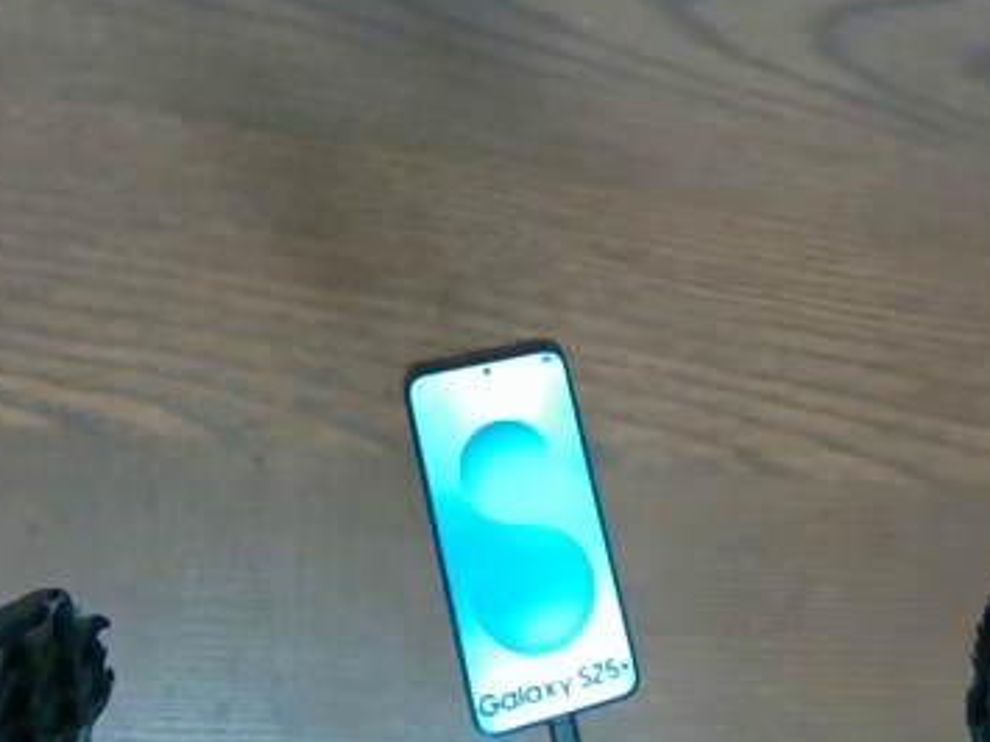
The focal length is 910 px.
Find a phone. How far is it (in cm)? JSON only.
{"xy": [547, 656], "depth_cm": 38.9}
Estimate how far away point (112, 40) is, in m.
0.405
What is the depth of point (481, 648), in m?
0.384
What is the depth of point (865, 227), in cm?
48.5
